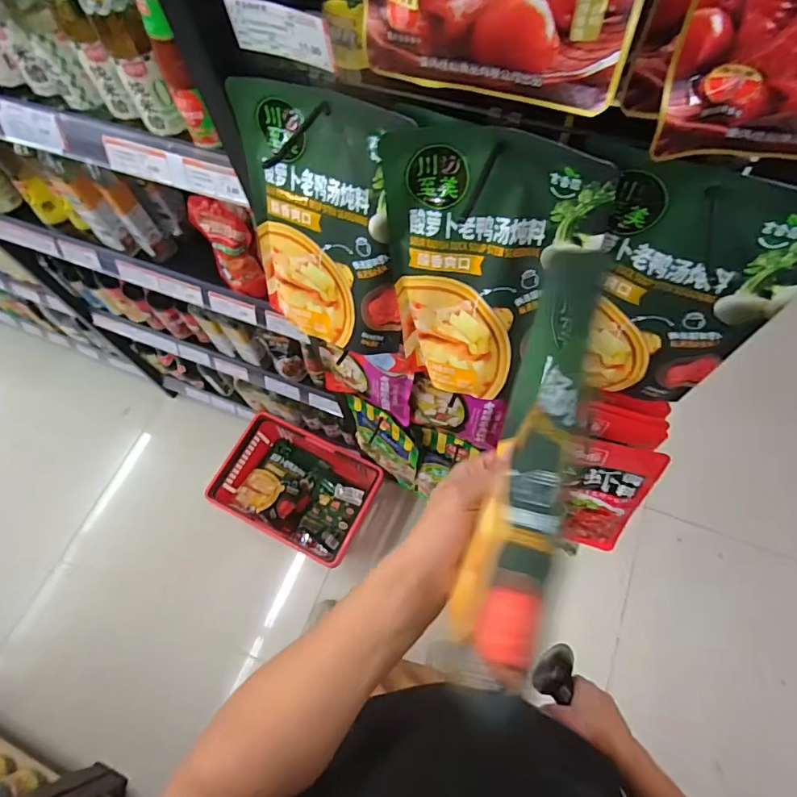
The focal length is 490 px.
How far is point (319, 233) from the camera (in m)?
0.48
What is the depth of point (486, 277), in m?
0.43
